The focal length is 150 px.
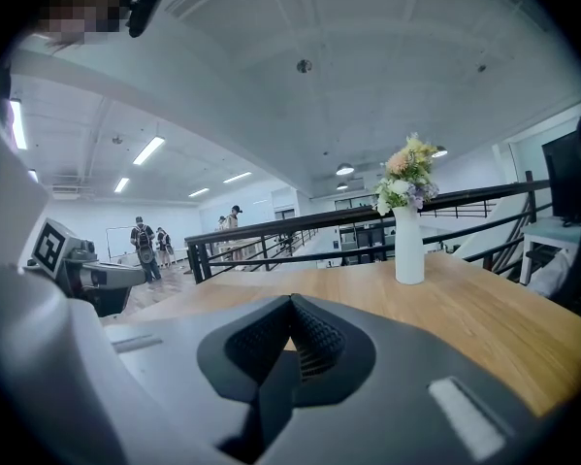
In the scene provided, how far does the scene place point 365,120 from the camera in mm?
2955

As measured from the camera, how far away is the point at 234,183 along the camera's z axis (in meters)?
5.35

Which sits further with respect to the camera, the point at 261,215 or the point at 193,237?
the point at 261,215

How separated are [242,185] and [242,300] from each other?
564.8 cm

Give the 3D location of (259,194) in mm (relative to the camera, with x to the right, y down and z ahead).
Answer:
(-1182, -1433, 5375)

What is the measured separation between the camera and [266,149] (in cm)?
250.9

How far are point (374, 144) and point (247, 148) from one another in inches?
169.58

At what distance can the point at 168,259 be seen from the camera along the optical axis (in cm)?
465.6

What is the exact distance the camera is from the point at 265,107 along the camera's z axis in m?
2.32

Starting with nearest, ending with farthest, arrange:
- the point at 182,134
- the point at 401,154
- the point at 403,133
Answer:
the point at 401,154, the point at 182,134, the point at 403,133

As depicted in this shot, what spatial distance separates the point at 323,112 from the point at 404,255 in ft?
12.19

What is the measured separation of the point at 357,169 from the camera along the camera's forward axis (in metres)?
5.41

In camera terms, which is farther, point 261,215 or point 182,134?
point 261,215

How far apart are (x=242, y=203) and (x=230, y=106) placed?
3.94 meters

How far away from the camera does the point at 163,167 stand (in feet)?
10.57

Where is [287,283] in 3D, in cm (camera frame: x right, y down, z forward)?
(-1.2, 21.1, 58.4)

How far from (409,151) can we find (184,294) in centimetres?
97.2

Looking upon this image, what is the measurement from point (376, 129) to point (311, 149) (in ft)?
6.75

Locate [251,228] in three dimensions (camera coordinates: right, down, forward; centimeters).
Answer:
(-24.4, -2.4, 90.3)

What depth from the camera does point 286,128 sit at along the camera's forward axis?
3.20m

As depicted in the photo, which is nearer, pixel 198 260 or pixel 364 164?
pixel 198 260

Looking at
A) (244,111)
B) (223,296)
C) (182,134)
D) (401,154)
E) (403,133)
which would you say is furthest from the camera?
(403,133)

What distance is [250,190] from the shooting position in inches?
211.08
